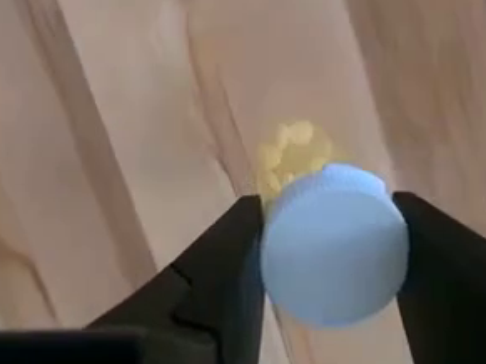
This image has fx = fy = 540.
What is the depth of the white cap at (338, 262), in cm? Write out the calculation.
Physical size ≈ 2.6 cm
Opposite edges: (297, 180), (365, 316)
Size in pixels = √((365 - 297)² + (316 - 180)²) = 152 px
Depth = focal length · physical size / size in pixels = 540 · 2.6 / 152 = 9.2 cm
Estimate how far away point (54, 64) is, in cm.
17.8
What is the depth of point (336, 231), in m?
0.089
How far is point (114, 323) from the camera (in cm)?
5.9
